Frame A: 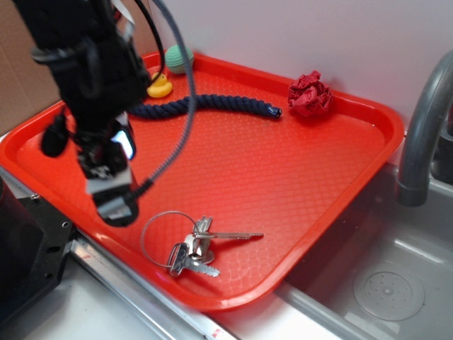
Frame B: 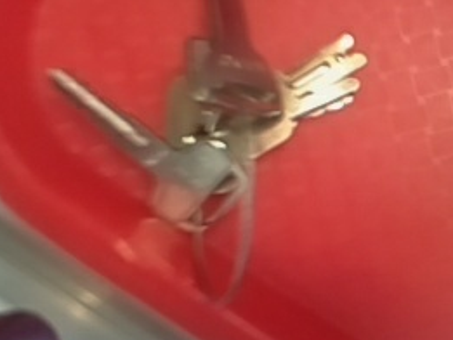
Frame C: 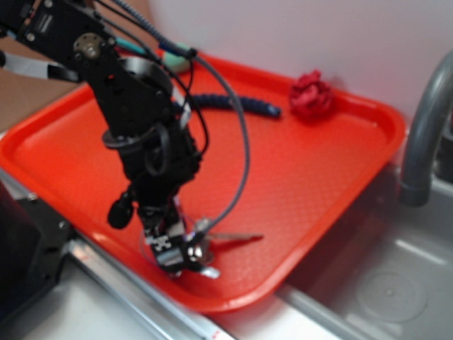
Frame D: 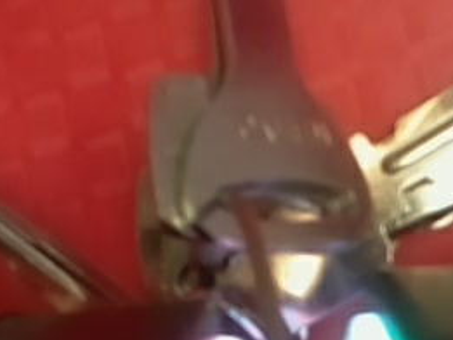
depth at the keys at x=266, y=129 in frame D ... 63 mm
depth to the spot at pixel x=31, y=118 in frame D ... 86 mm
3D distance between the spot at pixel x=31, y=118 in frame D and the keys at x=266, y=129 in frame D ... 40 mm
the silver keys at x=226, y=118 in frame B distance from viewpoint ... 140 mm
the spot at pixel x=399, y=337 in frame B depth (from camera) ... 145 mm
